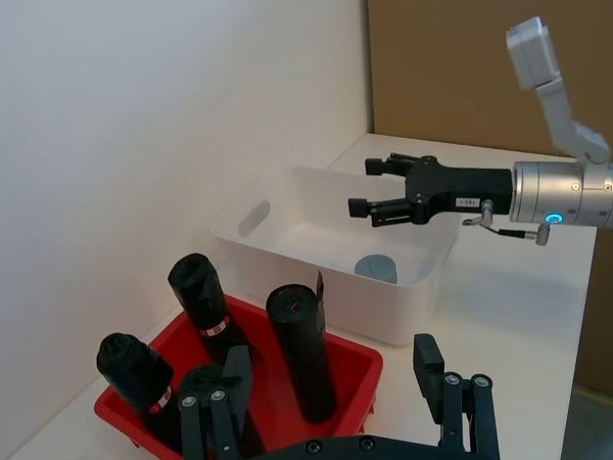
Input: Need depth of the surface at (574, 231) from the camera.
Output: About 24.1 inches
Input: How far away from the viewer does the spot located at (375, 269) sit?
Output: About 18.6 inches
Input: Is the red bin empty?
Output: No, it isn't.
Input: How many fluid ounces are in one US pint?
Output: 16 fluid ounces
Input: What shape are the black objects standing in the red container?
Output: Roughly cylindrical
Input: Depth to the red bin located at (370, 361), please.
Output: About 15.5 inches
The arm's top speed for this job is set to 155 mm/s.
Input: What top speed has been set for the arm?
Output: The arm's top speed is set to 155 mm/s.
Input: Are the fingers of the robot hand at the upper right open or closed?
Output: The fingers are open, with nothing held between them.
